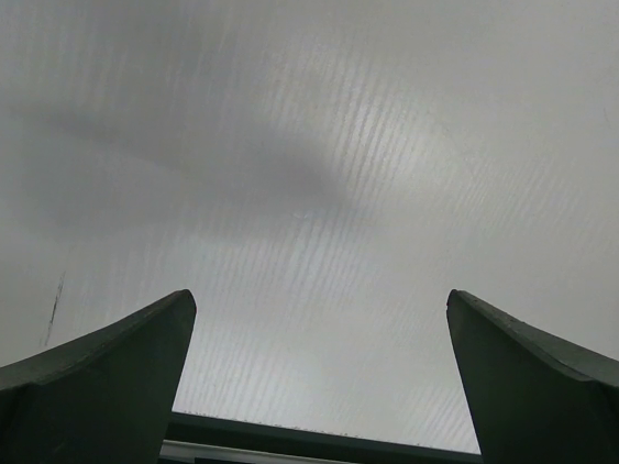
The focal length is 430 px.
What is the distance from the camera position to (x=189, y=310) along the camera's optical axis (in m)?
0.150

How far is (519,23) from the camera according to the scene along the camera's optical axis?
178 millimetres

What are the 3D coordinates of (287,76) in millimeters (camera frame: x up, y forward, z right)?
(61, 171, -9)

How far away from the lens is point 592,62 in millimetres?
190

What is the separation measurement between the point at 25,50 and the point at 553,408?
189 millimetres

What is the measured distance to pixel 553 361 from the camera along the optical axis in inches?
3.29

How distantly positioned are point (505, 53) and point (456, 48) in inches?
0.89

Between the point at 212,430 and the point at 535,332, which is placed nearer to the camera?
the point at 535,332

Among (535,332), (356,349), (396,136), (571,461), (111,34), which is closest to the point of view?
(571,461)

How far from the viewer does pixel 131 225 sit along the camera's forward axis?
0.594ft

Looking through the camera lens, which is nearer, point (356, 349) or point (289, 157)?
point (289, 157)

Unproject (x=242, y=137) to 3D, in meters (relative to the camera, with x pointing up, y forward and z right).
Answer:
(0.038, 0.177, -0.028)

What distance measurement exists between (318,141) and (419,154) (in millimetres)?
46

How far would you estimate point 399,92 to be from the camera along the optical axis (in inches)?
7.10

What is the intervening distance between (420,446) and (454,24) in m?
0.233

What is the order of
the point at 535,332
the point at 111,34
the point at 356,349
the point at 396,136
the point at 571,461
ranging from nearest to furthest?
the point at 571,461, the point at 535,332, the point at 111,34, the point at 396,136, the point at 356,349

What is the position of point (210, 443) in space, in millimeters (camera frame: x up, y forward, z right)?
(-116, 233, -55)

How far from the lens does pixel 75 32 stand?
0.504 feet

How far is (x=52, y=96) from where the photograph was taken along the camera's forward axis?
0.159 m

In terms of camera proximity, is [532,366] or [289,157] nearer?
[532,366]

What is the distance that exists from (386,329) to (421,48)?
0.133 metres

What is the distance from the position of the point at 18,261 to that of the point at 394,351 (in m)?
0.179

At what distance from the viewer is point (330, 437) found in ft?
0.806
